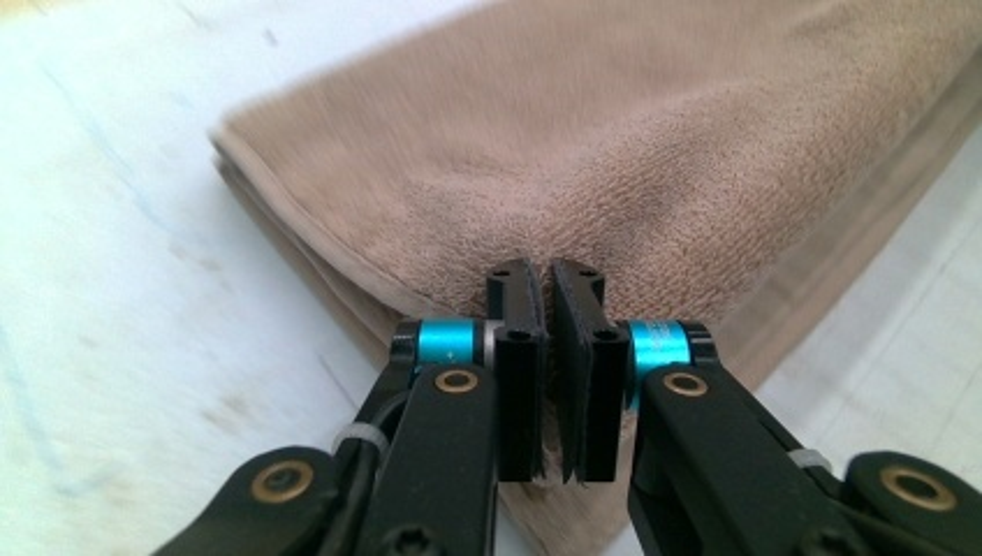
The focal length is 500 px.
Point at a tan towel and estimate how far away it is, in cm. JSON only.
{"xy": [642, 137], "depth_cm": 17.6}
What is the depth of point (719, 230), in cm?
15.0
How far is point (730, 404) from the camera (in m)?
0.067
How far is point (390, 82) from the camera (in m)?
0.204
